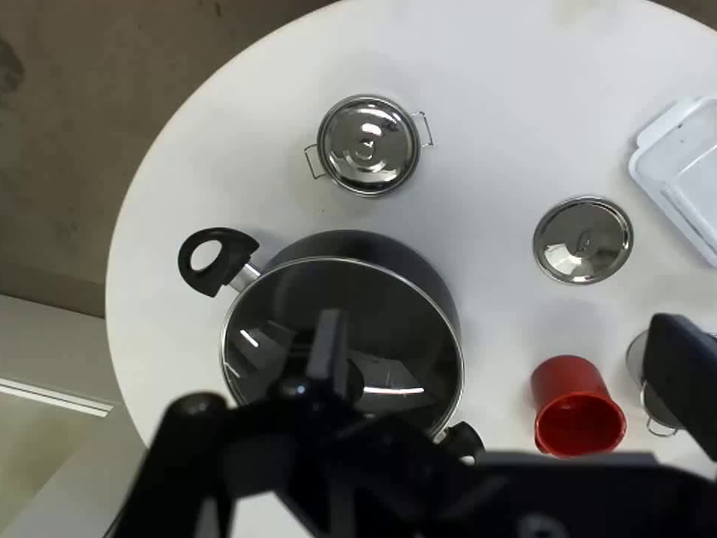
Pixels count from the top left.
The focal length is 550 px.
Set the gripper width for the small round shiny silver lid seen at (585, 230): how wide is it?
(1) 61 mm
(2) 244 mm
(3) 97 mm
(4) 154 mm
3
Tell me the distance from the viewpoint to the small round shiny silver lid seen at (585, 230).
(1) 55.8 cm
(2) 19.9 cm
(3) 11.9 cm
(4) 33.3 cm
1
